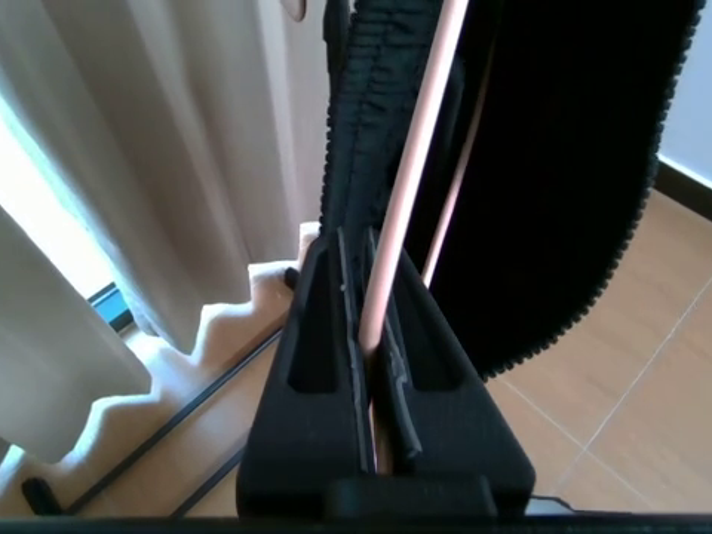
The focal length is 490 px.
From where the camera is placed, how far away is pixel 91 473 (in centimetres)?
100.1

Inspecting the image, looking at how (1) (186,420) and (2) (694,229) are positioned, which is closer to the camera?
(1) (186,420)

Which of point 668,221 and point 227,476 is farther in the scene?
point 668,221

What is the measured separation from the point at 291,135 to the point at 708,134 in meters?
1.189

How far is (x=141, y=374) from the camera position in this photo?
1.045 metres

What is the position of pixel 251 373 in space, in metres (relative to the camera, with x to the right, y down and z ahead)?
(-0.254, 0.254, 1.136)

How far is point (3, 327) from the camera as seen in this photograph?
2.397 ft

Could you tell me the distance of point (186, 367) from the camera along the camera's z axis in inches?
45.20

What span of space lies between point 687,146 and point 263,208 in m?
1.243

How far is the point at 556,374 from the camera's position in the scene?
1194 mm

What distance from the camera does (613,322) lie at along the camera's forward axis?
1.280 meters

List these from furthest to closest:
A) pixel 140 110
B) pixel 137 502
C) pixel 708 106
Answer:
pixel 708 106, pixel 137 502, pixel 140 110

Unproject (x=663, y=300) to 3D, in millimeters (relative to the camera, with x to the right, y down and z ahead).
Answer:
(803, 88, 1320)

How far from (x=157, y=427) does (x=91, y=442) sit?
15.4 centimetres

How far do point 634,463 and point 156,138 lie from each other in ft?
3.807

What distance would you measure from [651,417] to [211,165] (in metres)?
1.107

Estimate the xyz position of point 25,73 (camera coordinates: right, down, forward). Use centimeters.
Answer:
(-37.8, -22.2, 51.8)

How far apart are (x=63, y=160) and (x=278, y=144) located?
371mm

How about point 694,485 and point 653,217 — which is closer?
point 694,485

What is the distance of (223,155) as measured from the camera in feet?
2.737

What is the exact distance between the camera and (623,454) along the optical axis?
1091 mm

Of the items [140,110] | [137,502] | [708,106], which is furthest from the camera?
[708,106]

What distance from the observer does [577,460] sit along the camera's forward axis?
1079 millimetres
